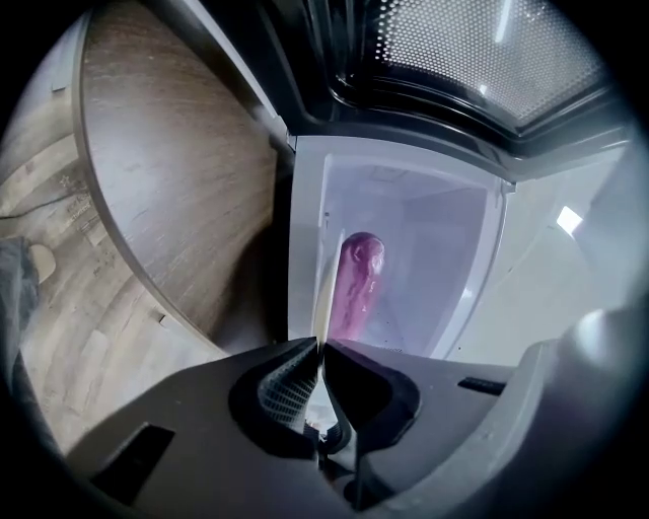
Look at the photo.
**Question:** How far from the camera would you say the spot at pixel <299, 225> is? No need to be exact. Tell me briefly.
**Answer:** Its depth is about 15 centimeters.

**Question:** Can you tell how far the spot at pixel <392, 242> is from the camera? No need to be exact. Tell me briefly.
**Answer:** Its depth is about 38 centimeters.

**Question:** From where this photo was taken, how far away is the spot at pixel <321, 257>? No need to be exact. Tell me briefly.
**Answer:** About 16 centimeters.

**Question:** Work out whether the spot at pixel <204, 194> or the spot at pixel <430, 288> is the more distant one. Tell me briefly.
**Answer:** The spot at pixel <430, 288> is farther.

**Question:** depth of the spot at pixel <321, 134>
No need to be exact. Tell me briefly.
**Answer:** The camera is 11 centimeters from the spot at pixel <321, 134>.

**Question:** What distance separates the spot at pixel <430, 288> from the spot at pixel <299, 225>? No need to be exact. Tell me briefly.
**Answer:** Estimated: 22 centimeters.

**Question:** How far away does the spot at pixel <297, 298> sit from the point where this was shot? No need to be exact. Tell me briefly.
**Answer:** Its depth is about 17 centimeters.

